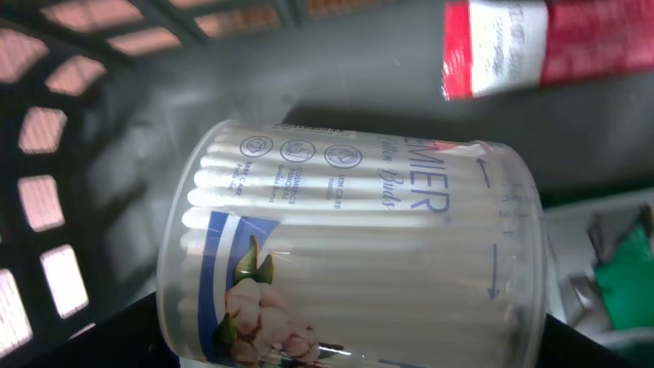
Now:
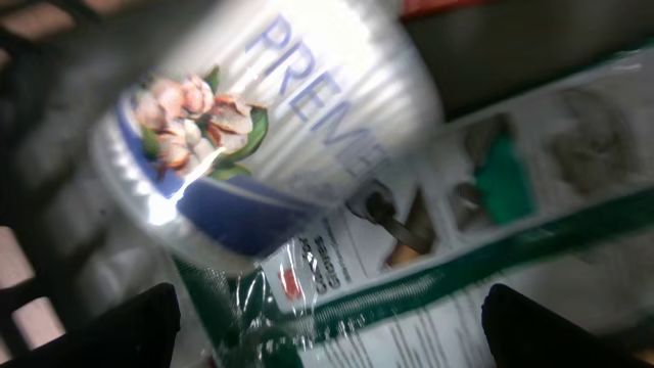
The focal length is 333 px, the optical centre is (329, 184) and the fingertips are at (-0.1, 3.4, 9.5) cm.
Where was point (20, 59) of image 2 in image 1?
[113, 74]
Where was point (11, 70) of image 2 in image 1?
[102, 82]
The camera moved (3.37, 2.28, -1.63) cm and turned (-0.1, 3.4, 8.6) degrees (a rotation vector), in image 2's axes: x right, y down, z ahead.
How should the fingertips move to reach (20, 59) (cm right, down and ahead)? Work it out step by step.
In image 1: (113, 74)
Lens distortion: small
With the camera's turn undone = (113, 74) rotated by (0.1, -3.4, -8.6) degrees = (69, 105)
Disparity in x = 69 − 20 = 49 px
Pixels from centre = 69 − 329 = -260 px
Depth = (focal length × move right − pixels from centre × move ahead) ÷ disparity = (333 × 3.37 − (-260) × (-1.63)) ÷ 49 = (1122.21 − 423.8) ÷ 49 = 698.41 ÷ 49 = 14.3 cm
Right of the camera = (x − centre x) × depth ÷ focal length = (20 − 329) × 14.3 ÷ 333 = -13.3 cm
Down from the camera = (y − centre y) × depth ÷ focal length = (59 − 184) × 14.3 ÷ 333 = -5.4 cm
From the fingertips = (right, down, depth) − fingertips = (-13.3, -5.4, 14.3) − (-0.1, 3.4, 9.5) = (-13.2, -8.8, 4.8) cm
If I closed now, would that point be between the fingertips? no
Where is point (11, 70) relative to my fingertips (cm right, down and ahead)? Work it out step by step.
In image 1: (102, 82)
Lens distortion: small
With the camera's turn undone = (102, 82) rotated by (0.1, -3.4, -8.6) degrees = (58, 115)
Disparity in x = 58 − 11 = 47 px
Pixels from centre = 58 − 329 = -271 px
Depth = (focal length × move right − pixels from centre × move ahead) ÷ disparity = (333 × 3.37 − (-271) × (-1.63)) ÷ 47 = (1122.21 − 441.73) ÷ 47 = 680.48 ÷ 47 = 14.5 cm
Right of the camera ≈ -14.0 cm
Down from the camera ≈ -5.0 cm
From the fingertips = (right, down, depth) − fingertips = (-14.0, -5.0, 14.5) − (-0.1, 3.4, 9.5) = (-13.9, -8.4, 5.0) cm
If I closed now, would that point be between the fingertips? no
